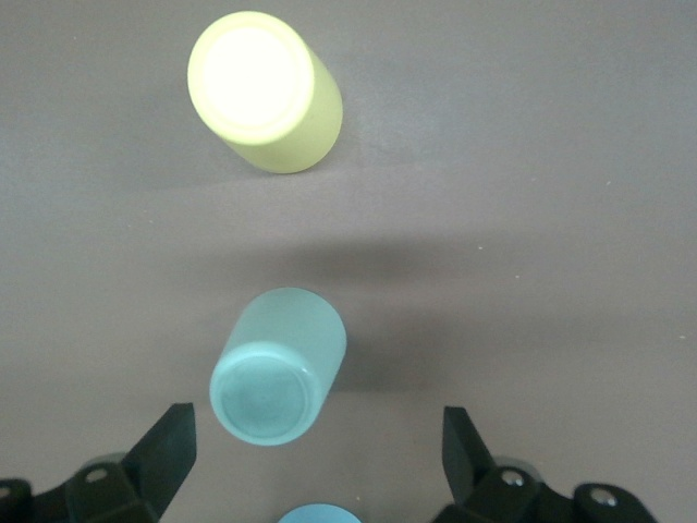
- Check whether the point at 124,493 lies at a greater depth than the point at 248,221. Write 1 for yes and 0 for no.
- 0
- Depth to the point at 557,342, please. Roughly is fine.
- Somewhere near 29 cm.
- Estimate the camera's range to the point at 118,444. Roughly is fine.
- Looks like 30 cm.
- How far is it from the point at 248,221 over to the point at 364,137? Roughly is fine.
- roughly 9 cm
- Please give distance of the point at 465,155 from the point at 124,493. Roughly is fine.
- roughly 24 cm
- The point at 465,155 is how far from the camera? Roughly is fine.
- The camera is 27 cm from the point at 465,155.
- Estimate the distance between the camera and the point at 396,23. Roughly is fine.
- It's about 26 cm away.
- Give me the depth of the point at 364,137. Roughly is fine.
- It's 27 cm away.
